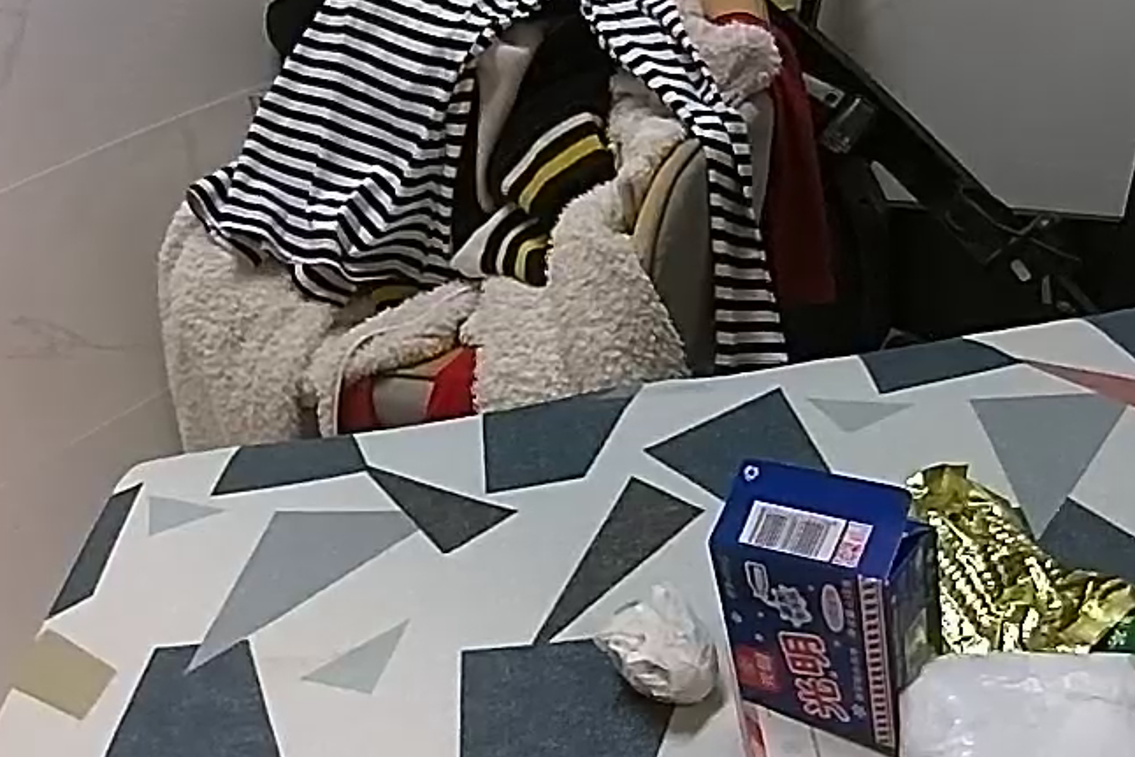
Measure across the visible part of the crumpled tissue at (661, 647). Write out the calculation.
True span ≈ 5.4 cm
Opposite edges: (629, 605), (704, 702)
Apparent span = √((704 - 629)² + (702 - 605)²) = 123 px
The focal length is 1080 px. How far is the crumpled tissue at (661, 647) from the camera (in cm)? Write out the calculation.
Distance = focal length × true span / apparent span = 1080 × 5.4 / 123 = 47.4 cm
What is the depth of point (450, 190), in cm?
99.1
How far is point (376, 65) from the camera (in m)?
0.982
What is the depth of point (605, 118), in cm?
96.4
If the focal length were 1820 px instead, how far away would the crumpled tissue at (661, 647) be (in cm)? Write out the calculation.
Distance = focal length × true span / apparent span = 1820 × 5.4 / 123 = 79.9 cm
